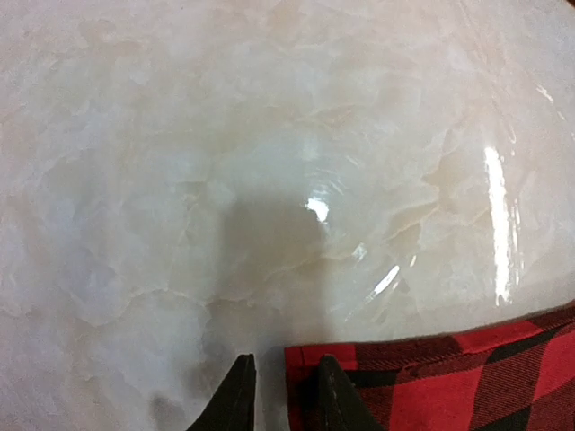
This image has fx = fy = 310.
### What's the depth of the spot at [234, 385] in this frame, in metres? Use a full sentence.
The distance from the camera to the spot at [234, 385] is 0.072 m.

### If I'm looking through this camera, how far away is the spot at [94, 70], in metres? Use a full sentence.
The depth of the spot at [94, 70] is 0.116 m.

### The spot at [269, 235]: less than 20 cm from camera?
Yes.

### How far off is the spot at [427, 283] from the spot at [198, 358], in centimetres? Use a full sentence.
The direct distance between the spot at [198, 358] and the spot at [427, 283] works out to 9.3 cm.

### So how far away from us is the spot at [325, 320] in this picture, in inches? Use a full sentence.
The spot at [325, 320] is at a depth of 4.2 in.

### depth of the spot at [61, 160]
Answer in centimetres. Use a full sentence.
Along the camera's viewing axis, the spot at [61, 160] is 11.4 cm out.

